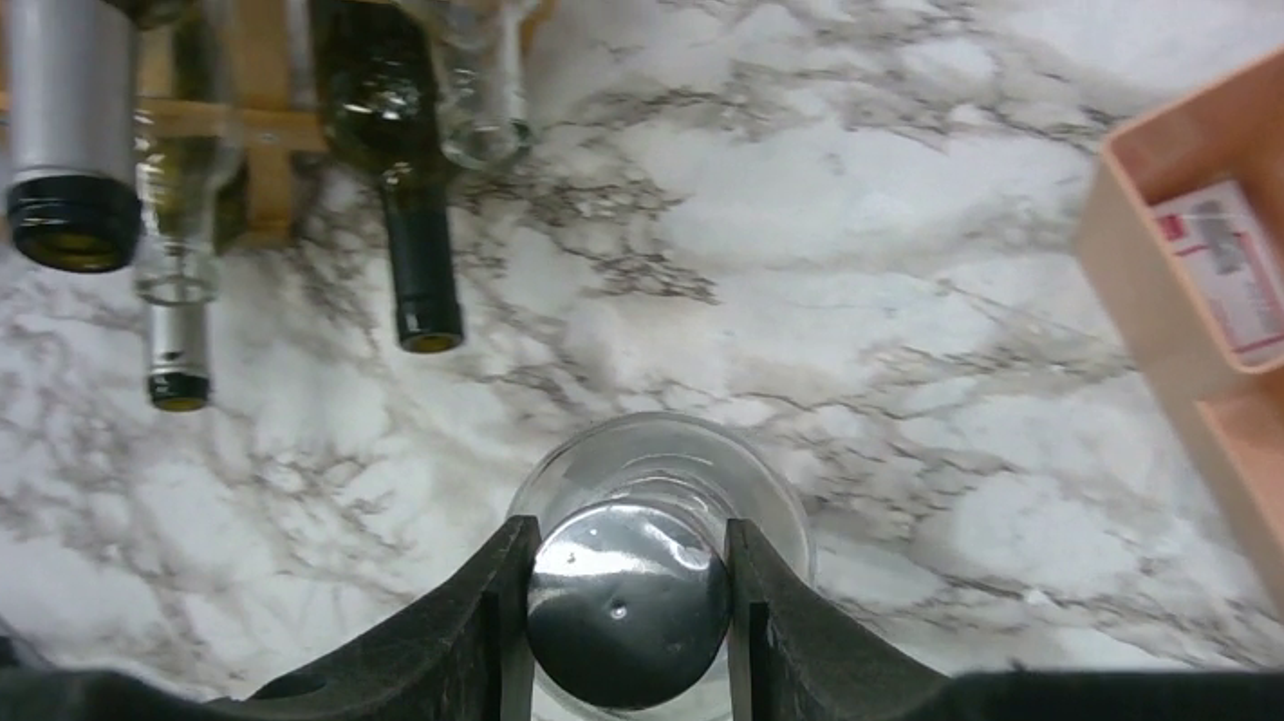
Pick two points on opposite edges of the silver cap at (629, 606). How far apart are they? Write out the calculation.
Physical size ~ 3.3 cm
Edges: (629, 503), (629, 709)
Apparent size = 709 - 503 = 206 px
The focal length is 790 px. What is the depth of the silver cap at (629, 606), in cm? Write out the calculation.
Distance from the camera = focal length * physical size / apparent size = 790 * 3.3 / 206 = 12.7 cm
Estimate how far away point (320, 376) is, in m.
0.461
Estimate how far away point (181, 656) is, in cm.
47.4
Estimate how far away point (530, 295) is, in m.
0.415
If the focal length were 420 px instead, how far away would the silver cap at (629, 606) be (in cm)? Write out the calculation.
Distance from the camera = focal length * physical size / apparent size = 420 * 3.3 / 206 = 6.7 cm
